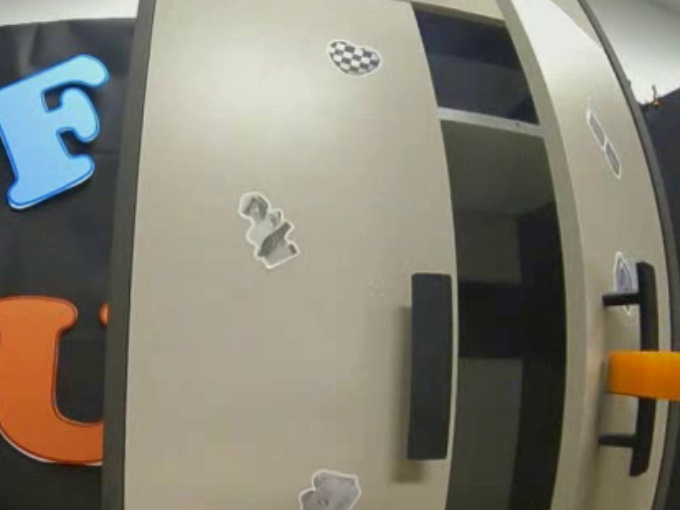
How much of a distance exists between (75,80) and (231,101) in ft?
2.132

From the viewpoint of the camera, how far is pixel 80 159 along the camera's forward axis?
0.822 metres

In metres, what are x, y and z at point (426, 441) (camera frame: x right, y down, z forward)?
(0.064, 0.138, 0.334)

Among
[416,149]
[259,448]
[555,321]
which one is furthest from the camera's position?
[555,321]

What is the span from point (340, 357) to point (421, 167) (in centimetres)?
18.4

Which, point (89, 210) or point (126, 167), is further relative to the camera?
point (89, 210)

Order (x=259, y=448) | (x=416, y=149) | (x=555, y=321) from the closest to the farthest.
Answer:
(x=259, y=448), (x=416, y=149), (x=555, y=321)

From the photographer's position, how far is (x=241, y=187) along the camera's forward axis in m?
0.388

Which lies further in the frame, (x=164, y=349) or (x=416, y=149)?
(x=416, y=149)

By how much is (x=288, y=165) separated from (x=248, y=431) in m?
0.225

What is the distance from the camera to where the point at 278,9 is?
0.447 meters

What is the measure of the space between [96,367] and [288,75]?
22.89 inches

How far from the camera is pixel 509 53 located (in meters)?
0.558

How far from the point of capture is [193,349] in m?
0.349

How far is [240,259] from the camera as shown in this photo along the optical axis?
14.66 inches

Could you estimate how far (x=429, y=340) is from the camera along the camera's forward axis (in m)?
0.354

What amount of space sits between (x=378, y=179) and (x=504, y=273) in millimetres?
393

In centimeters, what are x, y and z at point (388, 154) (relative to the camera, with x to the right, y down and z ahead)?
(4.2, -9.2, 42.2)

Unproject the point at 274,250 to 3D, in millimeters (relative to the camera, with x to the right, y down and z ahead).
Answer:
(-46, -4, 380)

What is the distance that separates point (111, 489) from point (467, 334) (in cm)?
52.1

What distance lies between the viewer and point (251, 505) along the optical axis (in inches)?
12.90

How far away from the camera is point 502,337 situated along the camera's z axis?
0.712 metres

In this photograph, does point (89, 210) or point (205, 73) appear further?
point (89, 210)
